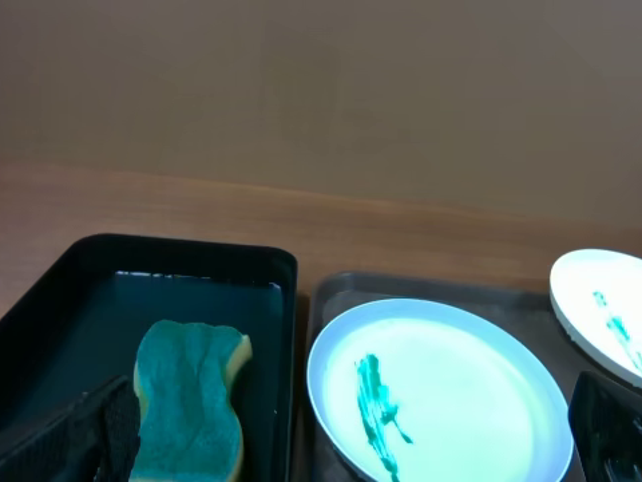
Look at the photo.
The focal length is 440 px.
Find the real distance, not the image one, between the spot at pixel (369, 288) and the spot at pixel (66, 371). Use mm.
251
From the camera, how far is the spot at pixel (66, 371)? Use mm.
305
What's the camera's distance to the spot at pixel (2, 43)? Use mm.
519
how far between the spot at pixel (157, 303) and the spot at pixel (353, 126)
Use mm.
331
